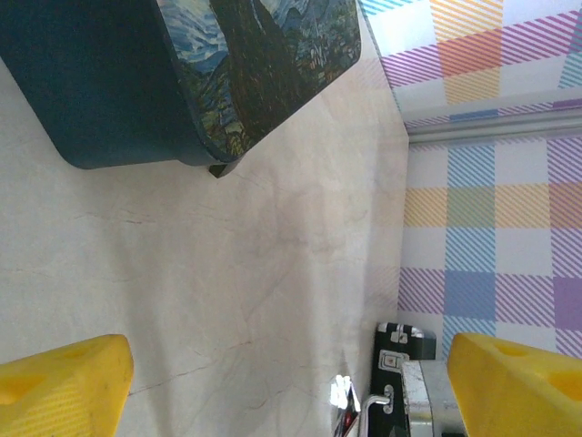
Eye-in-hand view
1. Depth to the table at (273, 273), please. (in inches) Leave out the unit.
10.9
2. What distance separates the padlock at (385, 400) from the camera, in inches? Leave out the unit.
18.8
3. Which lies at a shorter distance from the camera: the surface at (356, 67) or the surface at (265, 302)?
surface at (265, 302)
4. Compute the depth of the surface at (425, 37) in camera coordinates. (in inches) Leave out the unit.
21.3
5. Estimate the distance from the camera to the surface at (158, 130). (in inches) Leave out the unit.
4.2
